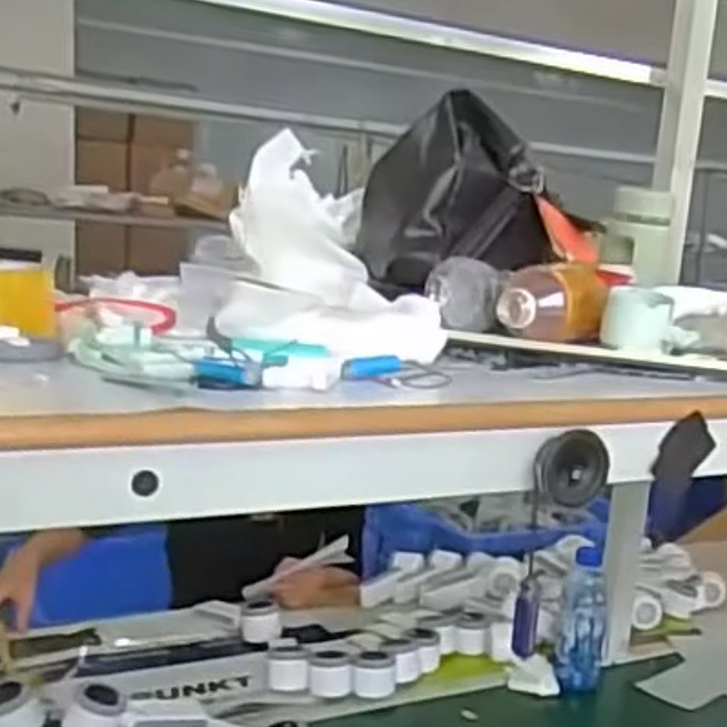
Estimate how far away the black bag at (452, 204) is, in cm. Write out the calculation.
Endpoints: (423, 113), (423, 291)
Real size ~ 17.4 cm
Size in pixels = 291 - 113 = 178 px
Focal length ~ 1070 px
Distance from the camera = focal length * real size / size in pixels = 1070 * 17.4 / 178 = 104.6 cm
